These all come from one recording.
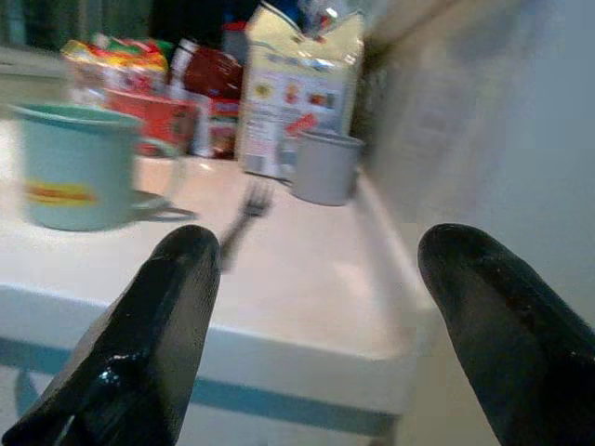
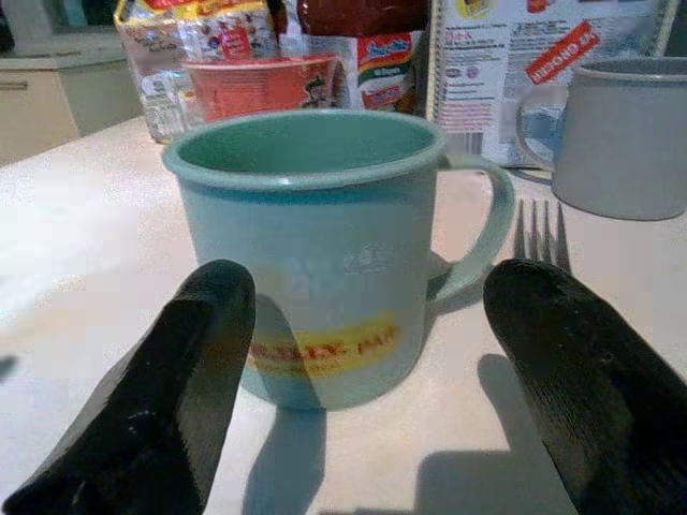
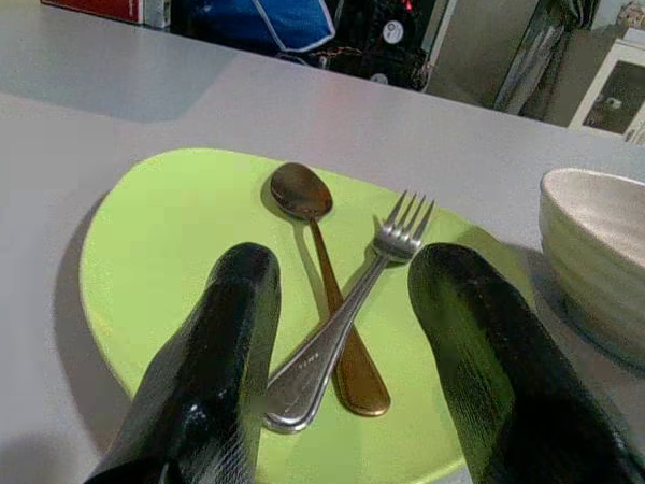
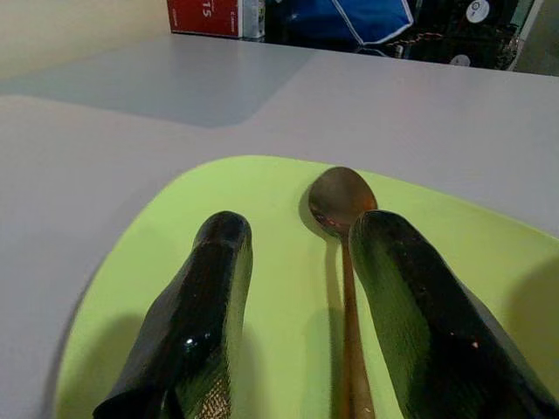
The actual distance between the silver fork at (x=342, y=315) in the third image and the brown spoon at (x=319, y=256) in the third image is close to 2in.
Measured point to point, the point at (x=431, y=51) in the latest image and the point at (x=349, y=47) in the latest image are 10in apart.
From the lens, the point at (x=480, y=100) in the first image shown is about 8in away.
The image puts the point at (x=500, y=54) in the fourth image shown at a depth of 32in.
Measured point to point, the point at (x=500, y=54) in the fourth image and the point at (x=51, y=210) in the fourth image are 38in apart.
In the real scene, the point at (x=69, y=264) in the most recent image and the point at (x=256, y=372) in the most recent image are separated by 4in, point to point.
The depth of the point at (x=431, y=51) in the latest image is 32in.
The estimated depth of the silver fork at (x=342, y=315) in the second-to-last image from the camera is 7in.
